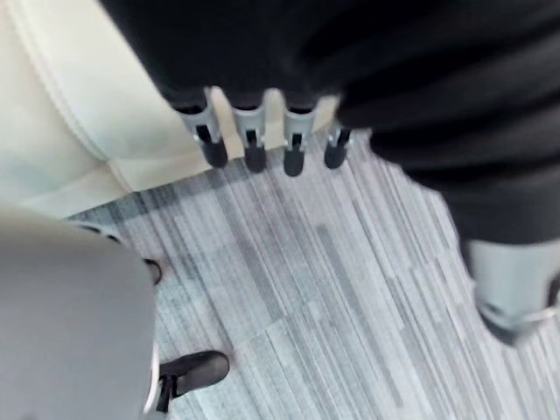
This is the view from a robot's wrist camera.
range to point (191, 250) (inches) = 21.8
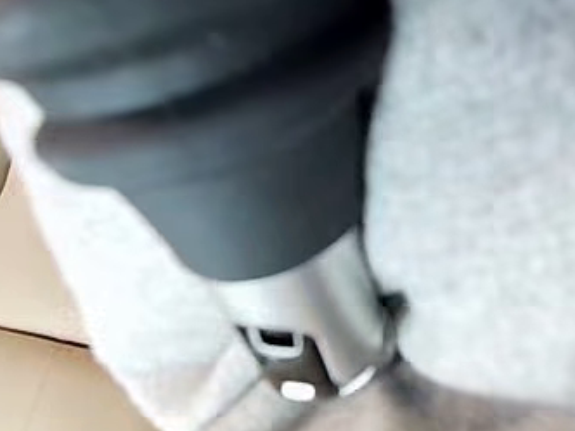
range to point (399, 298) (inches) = 3.2
